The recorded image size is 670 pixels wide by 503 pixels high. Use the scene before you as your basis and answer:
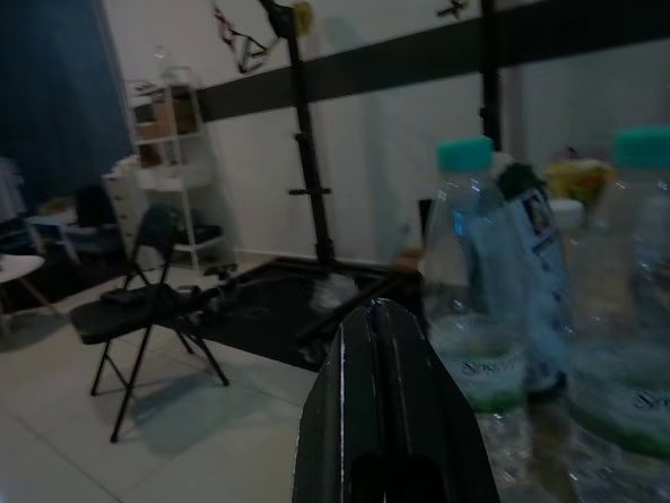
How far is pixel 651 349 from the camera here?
7.86 inches

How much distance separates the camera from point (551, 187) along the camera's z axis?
2.298ft

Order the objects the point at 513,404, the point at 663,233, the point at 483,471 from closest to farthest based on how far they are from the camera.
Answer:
the point at 483,471
the point at 663,233
the point at 513,404

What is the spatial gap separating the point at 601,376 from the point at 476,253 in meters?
0.08

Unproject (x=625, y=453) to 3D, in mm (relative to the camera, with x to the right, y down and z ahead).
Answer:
(139, 96, 221)

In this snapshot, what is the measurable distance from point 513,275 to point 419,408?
203mm

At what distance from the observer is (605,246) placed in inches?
8.10

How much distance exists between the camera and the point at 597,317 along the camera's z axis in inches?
8.32

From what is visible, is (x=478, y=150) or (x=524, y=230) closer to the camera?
(x=478, y=150)

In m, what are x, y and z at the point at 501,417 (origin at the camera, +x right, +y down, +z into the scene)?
(0.099, 0.099, 0.276)

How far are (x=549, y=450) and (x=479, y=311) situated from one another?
0.378 ft

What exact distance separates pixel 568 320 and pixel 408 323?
174 mm

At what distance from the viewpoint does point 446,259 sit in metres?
0.27

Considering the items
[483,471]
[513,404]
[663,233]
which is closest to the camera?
[483,471]

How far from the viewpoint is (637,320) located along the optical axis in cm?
19.9

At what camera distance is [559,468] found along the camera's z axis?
285 mm

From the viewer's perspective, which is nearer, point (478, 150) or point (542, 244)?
point (478, 150)

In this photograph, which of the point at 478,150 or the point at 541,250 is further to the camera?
the point at 541,250

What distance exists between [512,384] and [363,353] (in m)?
0.22

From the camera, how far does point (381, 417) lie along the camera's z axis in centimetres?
7.4

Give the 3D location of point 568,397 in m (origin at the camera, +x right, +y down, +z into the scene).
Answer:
(0.123, 0.076, 0.243)

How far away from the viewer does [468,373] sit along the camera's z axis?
270mm
